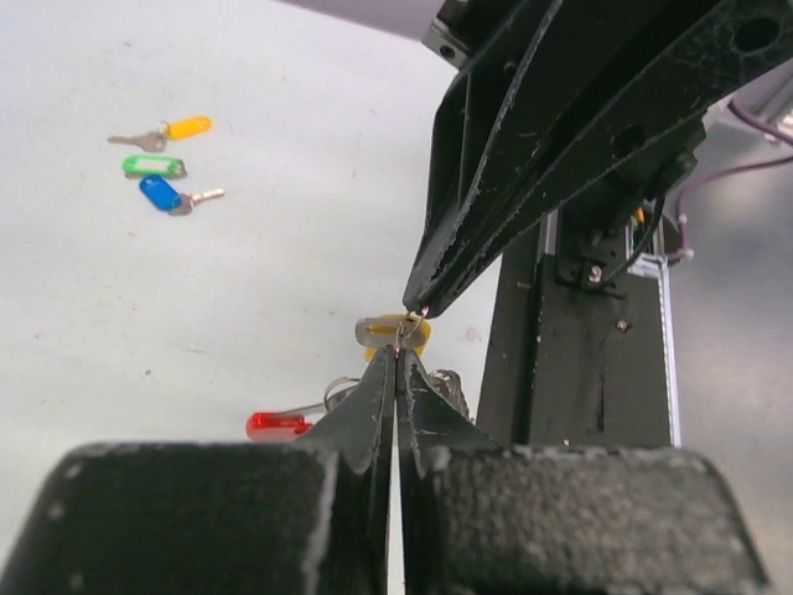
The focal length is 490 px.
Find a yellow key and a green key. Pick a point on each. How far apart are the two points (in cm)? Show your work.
Yellow key: at (186, 127), depth ≈ 48.9 cm
Green key: at (154, 166), depth ≈ 45.4 cm
Gap in the image plane ≈ 5.2 cm
Depth gap = 48.9 − 45.4 = 3.5 cm
Distance = √(gap in the image plane² + depth gap²) = √(5.2² + 3.5²) = 6.3 cm
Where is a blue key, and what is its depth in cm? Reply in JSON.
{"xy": [159, 191], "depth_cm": 43.8}
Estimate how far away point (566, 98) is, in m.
0.119
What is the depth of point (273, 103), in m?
0.532
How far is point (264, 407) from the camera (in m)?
0.358
